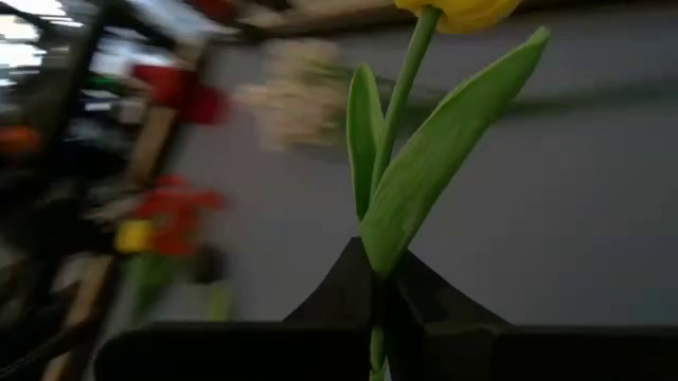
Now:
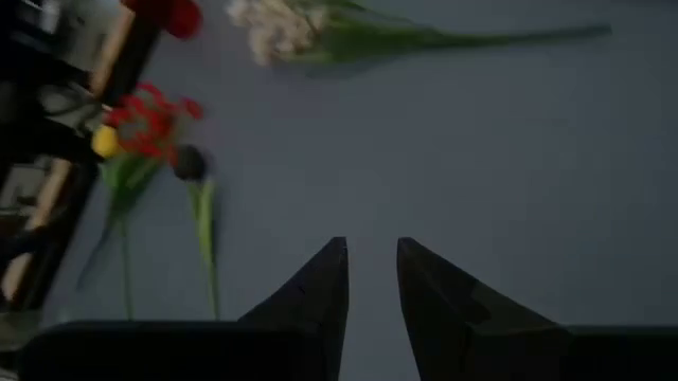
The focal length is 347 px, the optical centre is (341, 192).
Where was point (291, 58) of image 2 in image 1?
[311, 142]
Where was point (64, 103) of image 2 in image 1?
[109, 193]
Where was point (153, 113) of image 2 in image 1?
[177, 206]
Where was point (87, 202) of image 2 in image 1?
[119, 298]
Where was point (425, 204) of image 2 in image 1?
hidden
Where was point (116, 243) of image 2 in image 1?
hidden
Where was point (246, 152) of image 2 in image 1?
[264, 252]
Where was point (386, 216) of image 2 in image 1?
hidden
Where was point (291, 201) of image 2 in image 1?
hidden
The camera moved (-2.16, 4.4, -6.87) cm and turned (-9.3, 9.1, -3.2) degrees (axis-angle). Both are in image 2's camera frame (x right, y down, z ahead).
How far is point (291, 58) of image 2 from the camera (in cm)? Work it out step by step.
In image 1: (311, 142)
Lens distortion: small
Without the rotation = (311, 142) rotated by (9.3, -9.1, 3.2) degrees = (257, 77)
Shift in x = 257 - 291 = -34 px
Pixels from centre = 257 - 341 = -84 px
Depth = (focal length * move right - pixels from centre * move ahead) / shift = (347 * (-2.16) - (-84) * (-6.87)) / (-34) = (-749.52 - 577.08) / (-34) = -1326.6 / (-34) = 39.0 cm
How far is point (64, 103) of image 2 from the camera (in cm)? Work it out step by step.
In image 1: (109, 193)
Lens distortion: small
Without the rotation = (109, 193) rotated by (9.3, -9.1, 3.2) degrees = (16, 116)
Shift in x = 16 - 64 = -48 px
Pixels from centre = 16 - 341 = -325 px
Depth = (focal length * move right - pixels from centre * move ahead) / shift = (347 * (-2.16) - (-325) * (-6.87)) / (-48) = (-749.52 - 2232.75) / (-48) = -2982.27 / (-48) = 62.1 cm
